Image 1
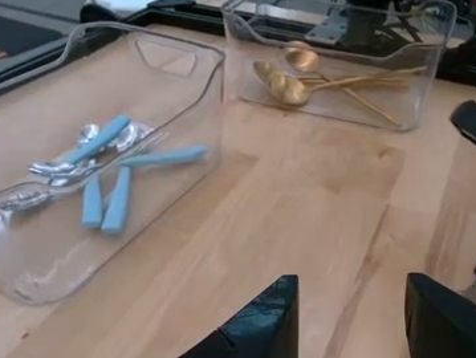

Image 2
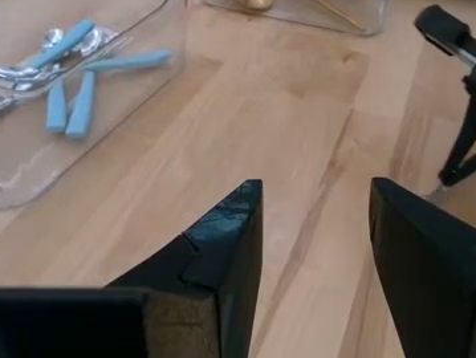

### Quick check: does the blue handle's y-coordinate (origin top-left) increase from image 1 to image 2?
no

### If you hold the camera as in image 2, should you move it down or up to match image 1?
up

